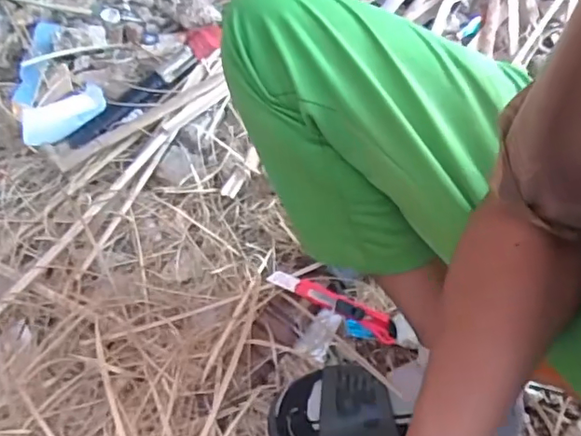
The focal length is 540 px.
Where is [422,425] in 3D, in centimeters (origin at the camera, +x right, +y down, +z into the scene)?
(8.8, 13.7, 36.6)

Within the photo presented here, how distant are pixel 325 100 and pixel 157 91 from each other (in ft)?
1.543

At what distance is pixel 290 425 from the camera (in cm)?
62.6

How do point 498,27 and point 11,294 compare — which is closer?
point 11,294

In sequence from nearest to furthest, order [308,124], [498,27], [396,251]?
[308,124]
[396,251]
[498,27]

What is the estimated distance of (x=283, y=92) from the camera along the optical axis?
50.0 centimetres

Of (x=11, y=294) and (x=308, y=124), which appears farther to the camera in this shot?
(x=11, y=294)

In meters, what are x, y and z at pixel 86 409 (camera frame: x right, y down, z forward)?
(-0.240, 0.224, 0.661)

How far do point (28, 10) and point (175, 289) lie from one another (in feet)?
2.133

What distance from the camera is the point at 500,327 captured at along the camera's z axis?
35.1 centimetres

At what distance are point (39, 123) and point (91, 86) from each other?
0.353 feet

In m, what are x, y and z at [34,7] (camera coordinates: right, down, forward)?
(-0.485, -0.398, 1.018)

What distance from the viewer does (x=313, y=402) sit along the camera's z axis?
0.628 meters

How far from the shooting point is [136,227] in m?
0.778

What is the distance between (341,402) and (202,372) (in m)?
0.177

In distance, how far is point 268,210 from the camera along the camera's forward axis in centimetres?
78.3

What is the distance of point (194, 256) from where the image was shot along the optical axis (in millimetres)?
792

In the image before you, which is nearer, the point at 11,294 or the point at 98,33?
the point at 11,294

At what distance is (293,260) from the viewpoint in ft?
2.519

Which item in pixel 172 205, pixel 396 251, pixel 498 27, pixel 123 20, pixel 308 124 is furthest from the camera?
pixel 123 20

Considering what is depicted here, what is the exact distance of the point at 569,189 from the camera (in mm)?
300

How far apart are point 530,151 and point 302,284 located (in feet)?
1.427

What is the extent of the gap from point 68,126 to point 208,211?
0.270 meters
